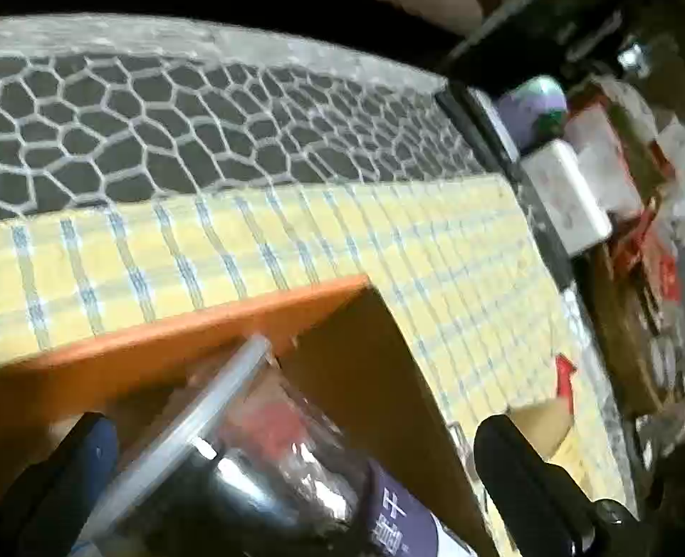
Estimate the true distance between the surface at (184, 82) and the surface at (438, 162).
11.7 inches.

Estimate the true distance between the surface at (35, 47) and the surface at (53, 139).
3.6 inches.

Estimate the true distance between the surface at (545, 439) and the surface at (77, 106).
15.9 inches.

which is nearer, the surface at (184, 82) or the surface at (53, 139)
The surface at (53, 139).

Okay, the surface at (438, 162) versus the surface at (35, 47): which one's closer to the camera?
The surface at (35, 47).

How do the surface at (545, 439) and the surface at (589, 58) compare, which is closer to the camera?
The surface at (545, 439).

What's the camera depth reading for the surface at (77, 106)?
9.0 inches.

